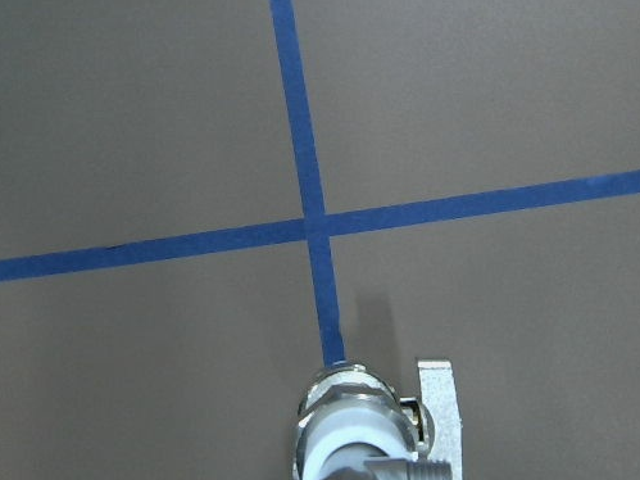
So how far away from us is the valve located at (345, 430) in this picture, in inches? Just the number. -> 7.3
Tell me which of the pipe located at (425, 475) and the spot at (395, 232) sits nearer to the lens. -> pipe located at (425, 475)
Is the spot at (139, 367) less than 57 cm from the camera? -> Yes
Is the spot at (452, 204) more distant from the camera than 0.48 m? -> No
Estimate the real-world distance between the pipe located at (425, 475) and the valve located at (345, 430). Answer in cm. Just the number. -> 3.2
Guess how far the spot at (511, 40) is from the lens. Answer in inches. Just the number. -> 10.4
